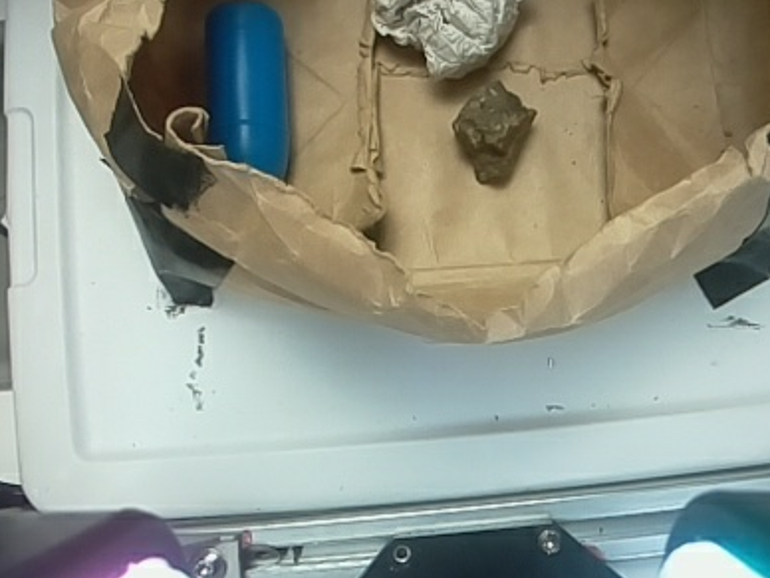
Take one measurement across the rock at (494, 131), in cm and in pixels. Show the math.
Real size ≈ 3.2 cm
Opposite edges: (471, 159), (520, 100)
Size in pixels = √((520 - 471)² + (159 - 100)²) = 77 px
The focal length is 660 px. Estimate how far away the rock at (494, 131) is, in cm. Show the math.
Depth = focal length · real size / size in pixels = 660 · 3.2 / 77 = 27.4 cm
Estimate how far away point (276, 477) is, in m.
0.285
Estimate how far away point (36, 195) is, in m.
0.295
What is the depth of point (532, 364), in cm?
28.6
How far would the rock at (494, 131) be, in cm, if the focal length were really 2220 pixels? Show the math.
Depth = focal length · real size / size in pixels = 2220 · 3.2 / 77 = 92.3 cm
